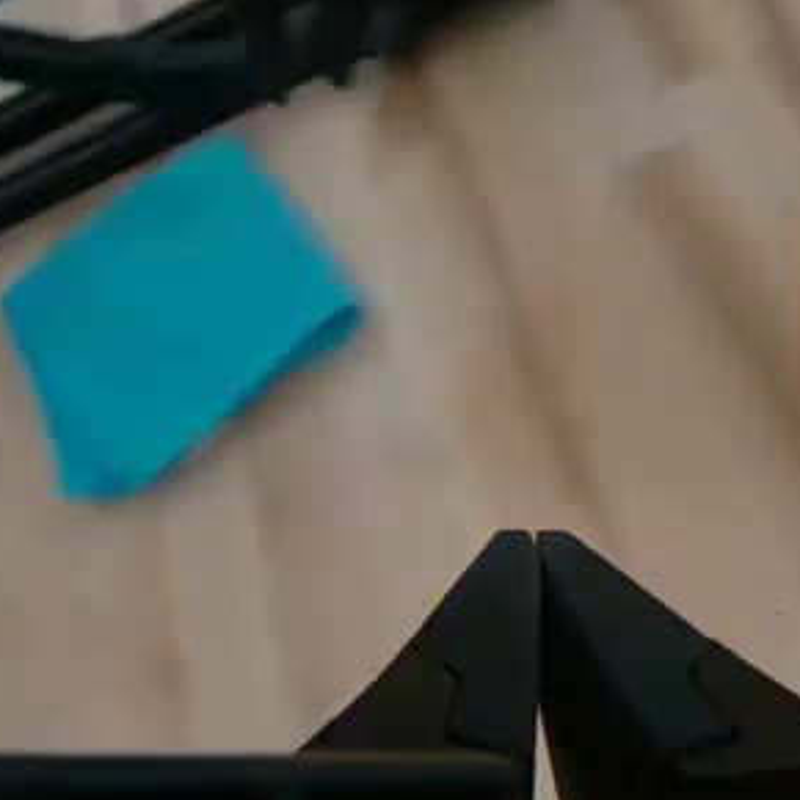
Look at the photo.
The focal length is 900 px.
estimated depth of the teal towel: 16.2 inches
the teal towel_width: 6.1 inches
